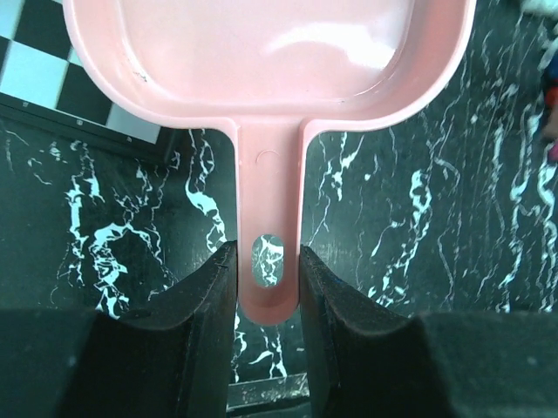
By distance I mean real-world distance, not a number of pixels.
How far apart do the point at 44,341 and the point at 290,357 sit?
13.03 inches

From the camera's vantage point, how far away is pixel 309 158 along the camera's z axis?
1.029ft

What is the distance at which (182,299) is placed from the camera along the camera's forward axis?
85 mm

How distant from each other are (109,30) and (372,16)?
10.1 centimetres

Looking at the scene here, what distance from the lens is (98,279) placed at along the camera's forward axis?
0.281 metres

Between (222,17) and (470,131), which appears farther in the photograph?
(470,131)

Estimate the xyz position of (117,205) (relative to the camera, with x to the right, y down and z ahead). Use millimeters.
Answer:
(-127, -6, 278)

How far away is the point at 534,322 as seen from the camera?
0.034m

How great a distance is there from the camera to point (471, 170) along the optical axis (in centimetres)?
36.0

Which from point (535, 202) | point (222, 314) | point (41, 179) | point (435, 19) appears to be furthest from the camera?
point (535, 202)

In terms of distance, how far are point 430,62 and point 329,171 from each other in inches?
7.74

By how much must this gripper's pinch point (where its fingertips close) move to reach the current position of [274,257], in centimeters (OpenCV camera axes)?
(0.3, 2.4, 16.8)

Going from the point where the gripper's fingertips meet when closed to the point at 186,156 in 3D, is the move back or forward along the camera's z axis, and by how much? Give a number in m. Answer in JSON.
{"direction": "forward", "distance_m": 0.138}

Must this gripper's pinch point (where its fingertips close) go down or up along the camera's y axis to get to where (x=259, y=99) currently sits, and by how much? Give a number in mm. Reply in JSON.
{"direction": "up", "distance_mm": 65}

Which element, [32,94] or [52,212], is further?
[52,212]

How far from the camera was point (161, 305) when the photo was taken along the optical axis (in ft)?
0.265

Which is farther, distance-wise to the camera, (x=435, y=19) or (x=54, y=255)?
(x=54, y=255)

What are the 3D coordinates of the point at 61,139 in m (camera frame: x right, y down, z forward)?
(-0.164, -0.056, 0.262)

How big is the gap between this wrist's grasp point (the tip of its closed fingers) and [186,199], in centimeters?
16.1

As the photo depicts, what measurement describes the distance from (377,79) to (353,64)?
12 mm

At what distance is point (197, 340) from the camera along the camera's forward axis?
6.3cm

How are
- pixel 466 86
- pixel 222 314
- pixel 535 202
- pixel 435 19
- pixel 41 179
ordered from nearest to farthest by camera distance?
pixel 222 314 → pixel 435 19 → pixel 41 179 → pixel 466 86 → pixel 535 202

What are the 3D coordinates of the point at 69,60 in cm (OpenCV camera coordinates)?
(-14.4, -10.7, 23.9)

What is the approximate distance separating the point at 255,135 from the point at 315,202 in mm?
206

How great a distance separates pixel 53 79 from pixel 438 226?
1.203 ft

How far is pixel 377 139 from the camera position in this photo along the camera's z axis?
0.329 m

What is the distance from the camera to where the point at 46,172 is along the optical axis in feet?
0.861
